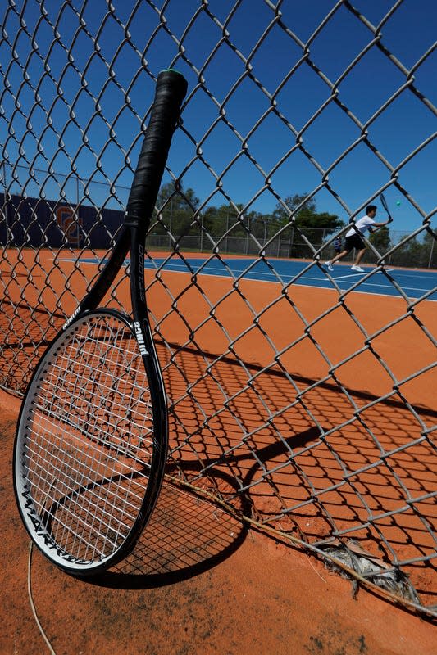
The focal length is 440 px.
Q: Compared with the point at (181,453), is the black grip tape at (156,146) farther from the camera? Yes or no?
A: No.
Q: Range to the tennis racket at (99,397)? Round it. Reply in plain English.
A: The camera sees the tennis racket at (99,397) at a depth of 60 centimeters.
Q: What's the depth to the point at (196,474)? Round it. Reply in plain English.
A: Looking through the camera, the point at (196,474) is about 63 centimeters away.
